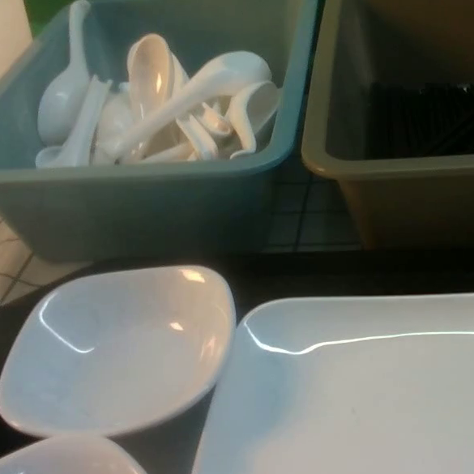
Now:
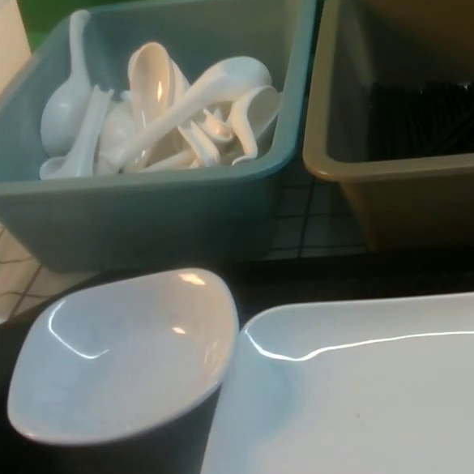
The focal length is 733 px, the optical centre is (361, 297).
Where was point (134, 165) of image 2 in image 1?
[131, 156]
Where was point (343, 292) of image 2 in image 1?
[337, 289]
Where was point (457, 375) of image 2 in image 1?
[450, 376]
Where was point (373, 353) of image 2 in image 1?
[366, 352]
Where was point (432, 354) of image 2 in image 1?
[425, 354]
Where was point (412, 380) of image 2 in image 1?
[405, 379]
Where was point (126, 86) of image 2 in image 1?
[125, 77]
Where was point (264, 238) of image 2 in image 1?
[260, 234]
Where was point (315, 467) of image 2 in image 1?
[306, 464]
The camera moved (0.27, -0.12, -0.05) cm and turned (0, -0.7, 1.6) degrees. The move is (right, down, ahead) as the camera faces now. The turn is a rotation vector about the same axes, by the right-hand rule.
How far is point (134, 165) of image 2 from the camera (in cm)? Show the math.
Match in image 1: (131, 156)
Lens distortion: small
With the camera's turn undone = (131, 156) rotated by (0, 0.7, -1.6) degrees = (137, 163)
Parallax in x = 137 − 134 = 3 px, too small to triangulate
Estimated depth ≈ 55.4 cm
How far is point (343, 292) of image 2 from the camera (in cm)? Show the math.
Match in image 1: (337, 289)
Lens distortion: small
With the camera's turn undone = (337, 289) rotated by (0, 0.7, -1.6) degrees = (346, 290)
Parallax in x = 346 − 343 = 3 px, too small to triangulate
Estimated depth ≈ 48.5 cm
